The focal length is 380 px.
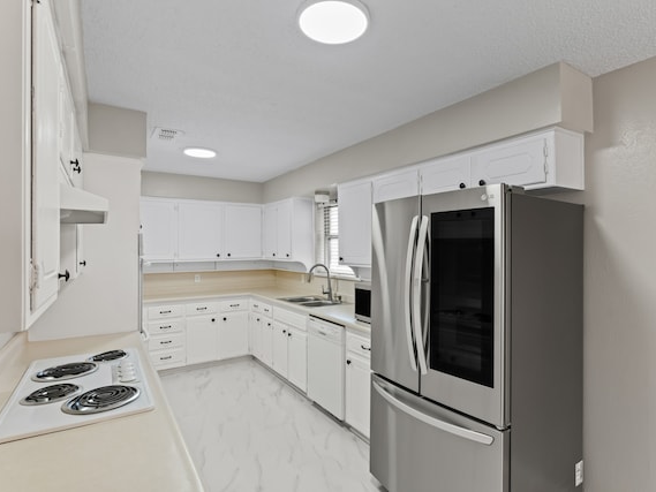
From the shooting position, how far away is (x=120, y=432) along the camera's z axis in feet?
4.28

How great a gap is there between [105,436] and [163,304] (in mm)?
3343

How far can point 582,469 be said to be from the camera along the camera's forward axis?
2058mm

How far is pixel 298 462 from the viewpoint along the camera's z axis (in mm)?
2643

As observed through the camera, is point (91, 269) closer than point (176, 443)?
No

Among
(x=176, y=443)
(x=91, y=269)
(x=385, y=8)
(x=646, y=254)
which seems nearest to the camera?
(x=176, y=443)

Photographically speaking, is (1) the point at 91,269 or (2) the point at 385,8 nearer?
(2) the point at 385,8

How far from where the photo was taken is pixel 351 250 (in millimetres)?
3490

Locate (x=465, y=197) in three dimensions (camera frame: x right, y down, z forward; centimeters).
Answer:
(67, -24, 185)

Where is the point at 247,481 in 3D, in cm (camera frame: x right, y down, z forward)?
(-50, 148, 244)

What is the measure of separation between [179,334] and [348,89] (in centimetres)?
345

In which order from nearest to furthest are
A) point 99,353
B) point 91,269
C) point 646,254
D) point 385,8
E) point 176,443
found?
1. point 176,443
2. point 385,8
3. point 646,254
4. point 99,353
5. point 91,269

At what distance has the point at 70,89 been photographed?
1923 millimetres

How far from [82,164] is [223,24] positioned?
1.55 m

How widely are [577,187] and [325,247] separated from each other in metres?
3.08

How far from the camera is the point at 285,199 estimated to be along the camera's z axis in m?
4.86

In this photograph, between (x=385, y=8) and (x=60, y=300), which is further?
(x=60, y=300)

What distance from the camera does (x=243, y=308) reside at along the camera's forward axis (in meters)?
4.92

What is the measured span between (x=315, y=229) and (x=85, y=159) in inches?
103

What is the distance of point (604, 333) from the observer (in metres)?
2.02

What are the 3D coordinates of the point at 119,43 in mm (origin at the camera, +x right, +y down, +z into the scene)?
(-983, -959, 1853)

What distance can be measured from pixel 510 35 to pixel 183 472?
6.87 ft

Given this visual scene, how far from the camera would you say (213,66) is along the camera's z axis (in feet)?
6.77
